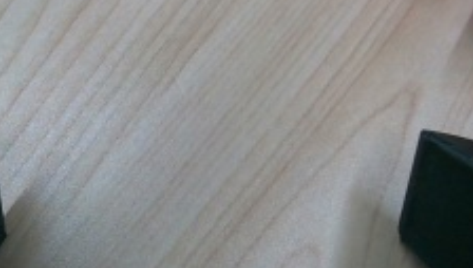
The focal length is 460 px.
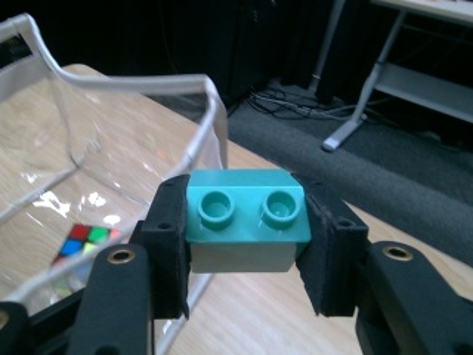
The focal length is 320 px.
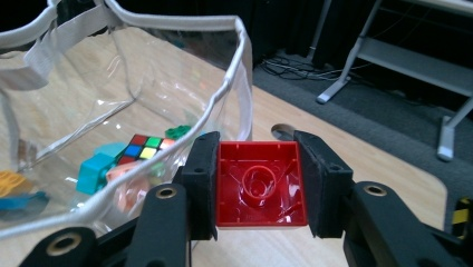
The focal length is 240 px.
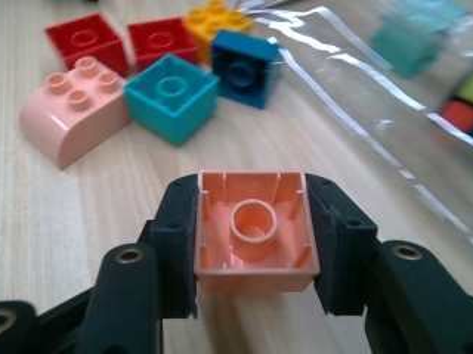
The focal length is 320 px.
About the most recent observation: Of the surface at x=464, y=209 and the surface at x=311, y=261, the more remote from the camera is the surface at x=464, y=209.
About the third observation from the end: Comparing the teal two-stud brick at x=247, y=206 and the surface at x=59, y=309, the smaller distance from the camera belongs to the surface at x=59, y=309.
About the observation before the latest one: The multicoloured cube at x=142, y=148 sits 28.6 centimeters from the camera.
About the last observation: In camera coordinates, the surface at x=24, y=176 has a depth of 14.0 centimeters.
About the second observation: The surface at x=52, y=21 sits 114.8 centimeters from the camera.
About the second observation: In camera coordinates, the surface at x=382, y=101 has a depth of 190.8 centimeters.
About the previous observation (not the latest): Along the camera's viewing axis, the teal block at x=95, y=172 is 23.7 centimeters out.
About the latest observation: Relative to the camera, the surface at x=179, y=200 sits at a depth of 8.4 centimeters.
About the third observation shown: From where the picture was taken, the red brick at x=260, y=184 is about 9.2 centimeters away.
